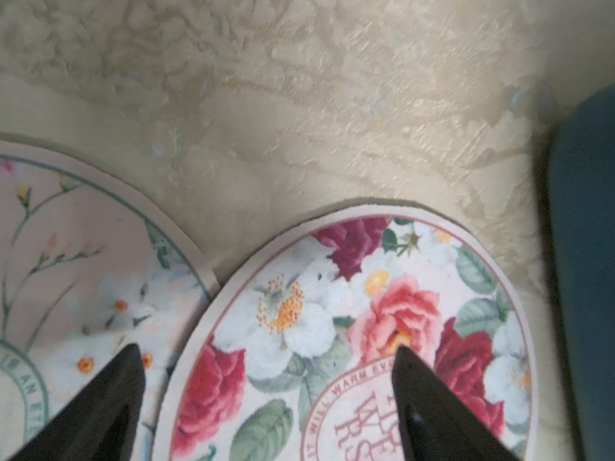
Q1. Does the direction the gripper faces take it within 2 inches of the rose-printed coaster at <378, 278>? Reply YES or NO.
A1. YES

Q2. i need the depth for the rose-printed coaster at <378, 278>
Reply in plain English.
A2. I'd say 5 inches.

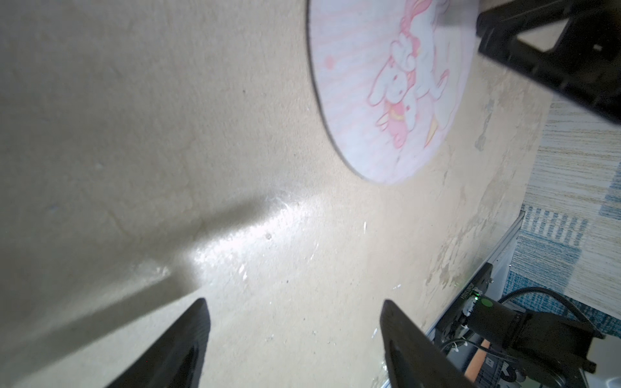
Q3. i need the depth for the pink unicorn coaster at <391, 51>
Reply in plain English.
A3. I'd say 5 inches.

